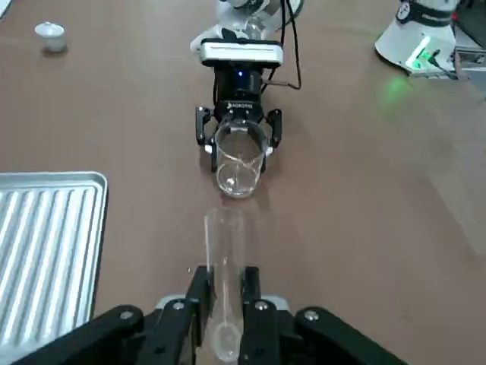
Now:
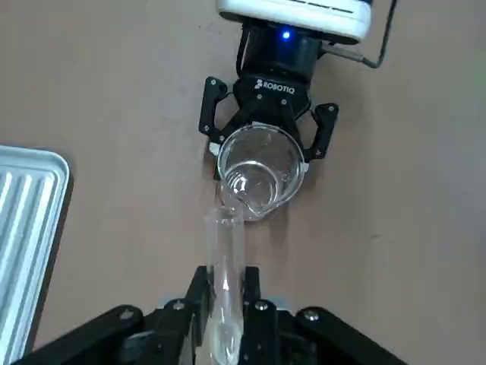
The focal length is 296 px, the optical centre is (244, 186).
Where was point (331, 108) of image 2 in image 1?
[276, 111]
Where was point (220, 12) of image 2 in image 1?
[202, 61]
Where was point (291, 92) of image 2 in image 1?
[250, 107]
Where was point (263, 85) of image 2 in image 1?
[232, 106]
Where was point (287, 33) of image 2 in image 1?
[240, 73]
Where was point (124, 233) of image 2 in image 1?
[152, 221]
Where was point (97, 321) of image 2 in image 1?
on the gripper
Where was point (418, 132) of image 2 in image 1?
[340, 132]
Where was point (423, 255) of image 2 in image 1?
[370, 203]
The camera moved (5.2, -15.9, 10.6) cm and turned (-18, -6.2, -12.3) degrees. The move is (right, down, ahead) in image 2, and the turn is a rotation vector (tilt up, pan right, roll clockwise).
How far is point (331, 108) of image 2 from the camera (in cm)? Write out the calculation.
In image 1: (276, 111)
Lens distortion: small
With the camera's turn undone = (276, 111) rotated by (18, 6.2, 12.3) degrees = (345, 11)
Disparity in y = 11 − 108 = -97 px
Pixels from centre = 11 − 186 = -175 px
Depth = (focal length × move down − pixels from centre × move ahead) ÷ disparity = (296 × (-15.9) − (-175) × 10.6) ÷ (-97) = (-4706.4 − (-1855)) ÷ (-97) = -2851.4 ÷ (-97) = 29.4 cm
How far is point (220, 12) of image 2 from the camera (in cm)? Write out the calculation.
In image 1: (202, 61)
Lens distortion: small
With the camera's turn undone = (202, 61) rotated by (18, 6.2, 12.3) degrees = (274, -73)
Disparity in y = -73 − 12 = -85 px
Pixels from centre = -73 − 186 = -259 px
Depth = (focal length × move down − pixels from centre × move ahead) ÷ disparity = (296 × (-15.9) − (-259) × 10.6) ÷ (-85) = (-4706.4 − (-2745.4)) ÷ (-85) = -1961 ÷ (-85) = 23.1 cm
